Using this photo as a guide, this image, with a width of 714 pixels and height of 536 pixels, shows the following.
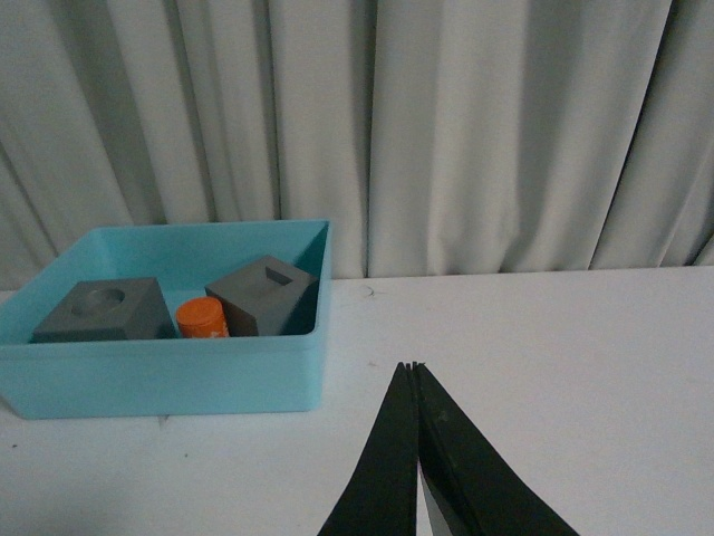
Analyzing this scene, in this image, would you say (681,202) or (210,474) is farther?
(681,202)

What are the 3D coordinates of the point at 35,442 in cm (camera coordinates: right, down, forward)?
(-30.4, 16.0, 41.5)

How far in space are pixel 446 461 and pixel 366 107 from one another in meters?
0.497

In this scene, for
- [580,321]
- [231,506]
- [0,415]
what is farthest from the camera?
[580,321]

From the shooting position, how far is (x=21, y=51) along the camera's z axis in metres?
0.461

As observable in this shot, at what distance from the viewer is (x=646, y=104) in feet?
1.642

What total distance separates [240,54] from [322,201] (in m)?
0.191

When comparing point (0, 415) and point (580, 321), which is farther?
point (580, 321)

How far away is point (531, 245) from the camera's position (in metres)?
0.613

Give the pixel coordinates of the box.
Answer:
(167, 374)

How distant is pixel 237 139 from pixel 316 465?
36.2cm

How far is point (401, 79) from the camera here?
472mm

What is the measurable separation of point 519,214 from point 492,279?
9.6 cm

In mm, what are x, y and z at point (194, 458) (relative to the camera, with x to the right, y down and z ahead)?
(-146, 166, 396)

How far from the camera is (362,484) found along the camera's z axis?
2.57 inches

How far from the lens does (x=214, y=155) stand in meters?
0.528

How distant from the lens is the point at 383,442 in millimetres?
73

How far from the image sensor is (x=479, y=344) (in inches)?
20.23
